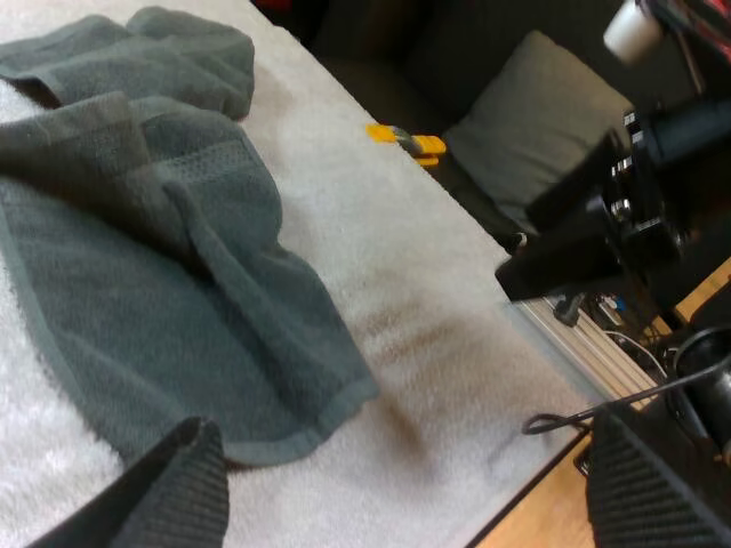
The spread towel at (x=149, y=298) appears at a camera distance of 41.6 centimetres.
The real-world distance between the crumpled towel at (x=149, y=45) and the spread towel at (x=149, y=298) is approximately 26.5 centimetres.
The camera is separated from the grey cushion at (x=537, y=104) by 126.4 centimetres.
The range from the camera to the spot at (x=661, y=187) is 32.9 centimetres.
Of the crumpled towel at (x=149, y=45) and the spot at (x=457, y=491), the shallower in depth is the spot at (x=457, y=491).
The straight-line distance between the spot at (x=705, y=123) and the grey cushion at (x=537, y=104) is 98.8 centimetres.
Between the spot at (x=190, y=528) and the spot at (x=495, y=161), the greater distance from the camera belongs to the spot at (x=495, y=161).
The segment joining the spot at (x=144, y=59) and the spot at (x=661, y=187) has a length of 41.1 centimetres.
